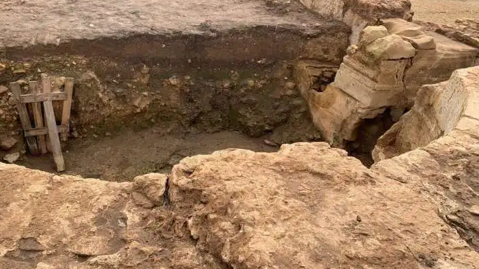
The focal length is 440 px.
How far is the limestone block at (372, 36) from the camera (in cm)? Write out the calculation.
Edge pixels: (357, 44), (386, 29)
Physical span ≈ 34.9 cm
Apparent span = √((386 − 357)² + (44 − 29)²) = 33 px
Distance from the camera = focal length × physical span / apparent span = 440 × 34.9 / 33 = 465.3 cm
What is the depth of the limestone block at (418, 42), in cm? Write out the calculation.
Edge pixels: (401, 36), (435, 47)
Physical span ≈ 37.7 cm
Apparent span = √((435 − 401)² + (47 − 36)²) = 36 px
Distance from the camera = focal length × physical span / apparent span = 440 × 37.7 / 36 = 460.8 cm
